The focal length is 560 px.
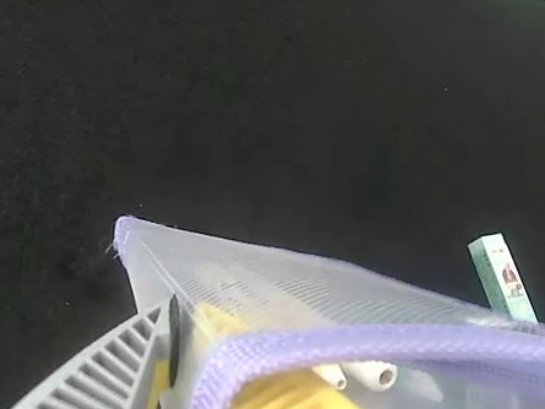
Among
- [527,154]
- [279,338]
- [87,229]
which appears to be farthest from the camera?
[527,154]

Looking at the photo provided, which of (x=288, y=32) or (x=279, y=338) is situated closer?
(x=279, y=338)

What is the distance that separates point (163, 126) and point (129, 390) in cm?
25.1

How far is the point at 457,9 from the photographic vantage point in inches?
16.51

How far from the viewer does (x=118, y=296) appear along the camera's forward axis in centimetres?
29.1

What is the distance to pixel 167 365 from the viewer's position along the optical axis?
0.121 meters

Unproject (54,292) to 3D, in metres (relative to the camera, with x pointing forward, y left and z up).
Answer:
(0.283, 0.113, -0.046)

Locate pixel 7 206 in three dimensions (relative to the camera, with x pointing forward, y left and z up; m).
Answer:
(0.293, 0.143, -0.001)

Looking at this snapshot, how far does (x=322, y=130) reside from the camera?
361 mm

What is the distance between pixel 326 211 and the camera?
341mm

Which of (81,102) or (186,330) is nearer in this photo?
(186,330)

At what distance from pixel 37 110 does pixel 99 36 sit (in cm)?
6.4

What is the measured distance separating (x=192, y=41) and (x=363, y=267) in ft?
0.586

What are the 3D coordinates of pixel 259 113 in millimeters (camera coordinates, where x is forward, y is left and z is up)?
(353, 9, 58)

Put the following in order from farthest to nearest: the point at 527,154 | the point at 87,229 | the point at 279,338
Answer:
1. the point at 527,154
2. the point at 87,229
3. the point at 279,338

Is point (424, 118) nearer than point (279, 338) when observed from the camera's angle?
No

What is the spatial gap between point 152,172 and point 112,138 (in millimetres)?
31

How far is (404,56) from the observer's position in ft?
1.300

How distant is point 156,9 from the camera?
35.9cm

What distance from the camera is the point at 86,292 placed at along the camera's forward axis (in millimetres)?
287

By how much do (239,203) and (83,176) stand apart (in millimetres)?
90

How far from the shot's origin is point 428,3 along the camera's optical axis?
413mm
